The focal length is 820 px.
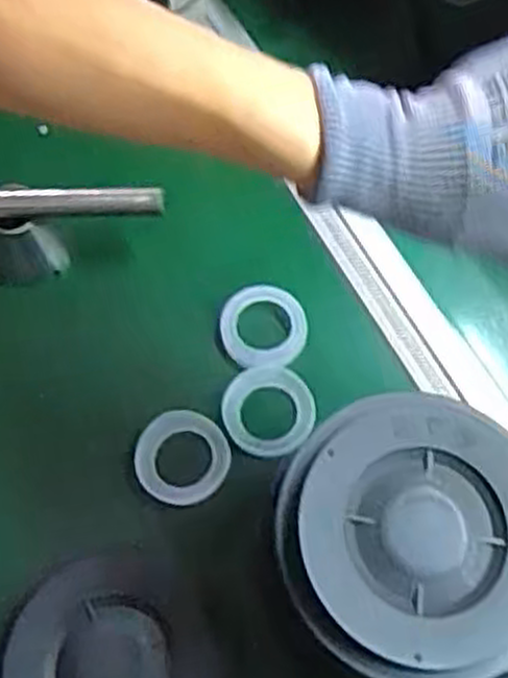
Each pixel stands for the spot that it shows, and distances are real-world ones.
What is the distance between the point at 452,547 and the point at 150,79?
0.765 feet

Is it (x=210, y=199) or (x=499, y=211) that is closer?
(x=499, y=211)

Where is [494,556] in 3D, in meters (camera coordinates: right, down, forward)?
(0.102, 0.092, 0.354)

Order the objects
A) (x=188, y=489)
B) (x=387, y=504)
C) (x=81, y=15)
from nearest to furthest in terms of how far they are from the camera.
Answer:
(x=81, y=15)
(x=387, y=504)
(x=188, y=489)

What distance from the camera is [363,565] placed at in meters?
0.351

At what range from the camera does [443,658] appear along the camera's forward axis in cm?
33.6

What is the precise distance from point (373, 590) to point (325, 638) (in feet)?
0.092

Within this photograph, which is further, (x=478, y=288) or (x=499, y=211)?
(x=478, y=288)

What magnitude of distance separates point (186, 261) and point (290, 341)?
10.0cm

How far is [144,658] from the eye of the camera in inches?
16.96

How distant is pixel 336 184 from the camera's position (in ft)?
1.122

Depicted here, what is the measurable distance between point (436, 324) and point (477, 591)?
0.265 m

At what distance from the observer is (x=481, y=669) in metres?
0.339

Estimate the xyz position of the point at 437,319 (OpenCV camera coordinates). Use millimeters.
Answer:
(130, -14, 584)

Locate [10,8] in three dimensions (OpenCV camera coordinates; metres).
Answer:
(-0.097, -0.131, 0.323)

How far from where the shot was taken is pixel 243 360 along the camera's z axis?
0.547 metres

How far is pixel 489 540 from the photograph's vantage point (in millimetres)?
356

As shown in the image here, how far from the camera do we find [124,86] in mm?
339

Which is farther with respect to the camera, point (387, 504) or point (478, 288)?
point (478, 288)

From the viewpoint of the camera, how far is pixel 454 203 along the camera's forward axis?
1.105ft

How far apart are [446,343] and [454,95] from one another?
26.5 cm

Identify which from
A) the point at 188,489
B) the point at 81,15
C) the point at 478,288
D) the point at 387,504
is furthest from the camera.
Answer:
the point at 478,288

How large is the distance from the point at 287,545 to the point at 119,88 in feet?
0.681
